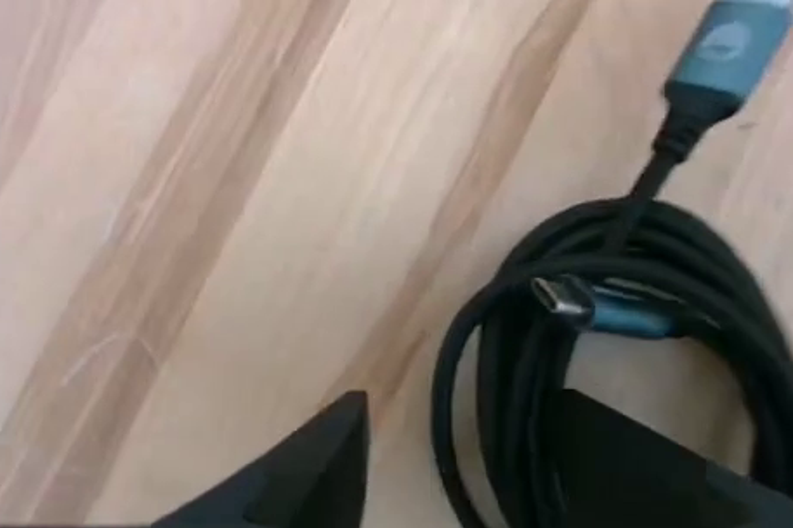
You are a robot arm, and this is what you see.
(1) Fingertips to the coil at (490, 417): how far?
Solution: 0.6 cm
